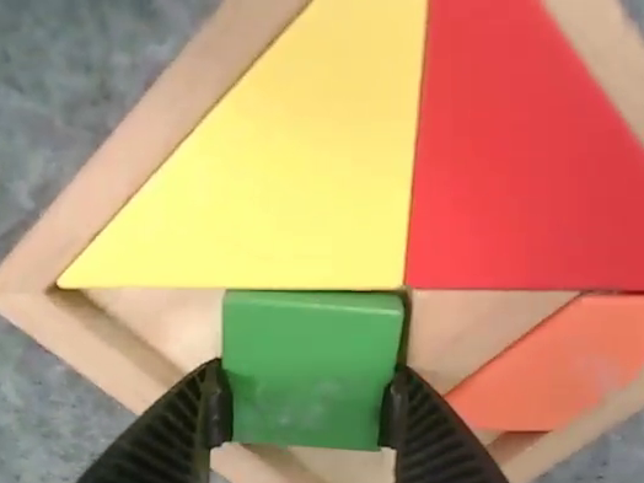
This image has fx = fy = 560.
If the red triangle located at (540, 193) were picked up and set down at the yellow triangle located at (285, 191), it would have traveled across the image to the left.
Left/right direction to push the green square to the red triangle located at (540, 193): right.
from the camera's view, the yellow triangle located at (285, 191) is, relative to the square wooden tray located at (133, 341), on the right.
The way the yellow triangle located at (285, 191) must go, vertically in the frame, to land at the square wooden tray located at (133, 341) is down.
